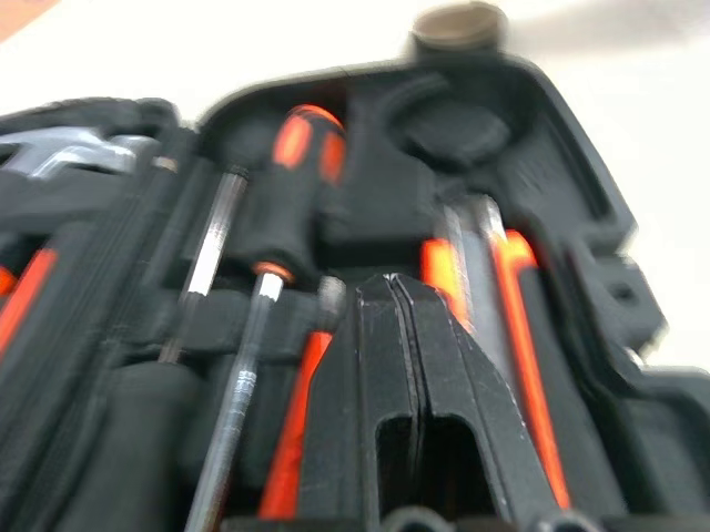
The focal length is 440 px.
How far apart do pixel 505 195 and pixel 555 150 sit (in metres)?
0.023

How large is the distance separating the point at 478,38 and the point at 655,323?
0.187 meters

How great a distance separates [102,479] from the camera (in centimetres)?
8.8

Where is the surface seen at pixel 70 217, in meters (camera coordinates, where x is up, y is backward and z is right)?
(0.019, -0.155, -0.102)

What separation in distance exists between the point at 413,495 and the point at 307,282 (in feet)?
0.249

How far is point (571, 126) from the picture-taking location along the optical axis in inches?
5.31

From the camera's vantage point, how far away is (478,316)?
4.27 inches

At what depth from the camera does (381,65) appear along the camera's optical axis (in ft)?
0.588

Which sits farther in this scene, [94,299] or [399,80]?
[399,80]

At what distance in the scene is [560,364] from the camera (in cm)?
9.4

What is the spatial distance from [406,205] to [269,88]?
9.5 centimetres

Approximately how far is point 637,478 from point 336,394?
0.190 feet

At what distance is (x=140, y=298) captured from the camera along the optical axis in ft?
0.402

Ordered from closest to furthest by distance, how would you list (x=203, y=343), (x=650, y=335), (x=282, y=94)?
(x=650, y=335)
(x=203, y=343)
(x=282, y=94)

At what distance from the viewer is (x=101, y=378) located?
105 millimetres

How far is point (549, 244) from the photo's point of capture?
11.2 cm

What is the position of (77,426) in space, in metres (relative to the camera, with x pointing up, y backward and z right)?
(-0.035, -0.097, -0.063)

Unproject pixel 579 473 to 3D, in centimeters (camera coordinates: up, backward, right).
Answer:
(-3.8, -8.0, 4.2)

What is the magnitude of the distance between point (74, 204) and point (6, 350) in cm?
6.4

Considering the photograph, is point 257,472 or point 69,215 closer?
point 257,472

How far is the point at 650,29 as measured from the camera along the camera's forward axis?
0.216 m

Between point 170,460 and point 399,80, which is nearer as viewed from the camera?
point 170,460

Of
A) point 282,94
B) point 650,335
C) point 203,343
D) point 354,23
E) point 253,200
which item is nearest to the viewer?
point 650,335
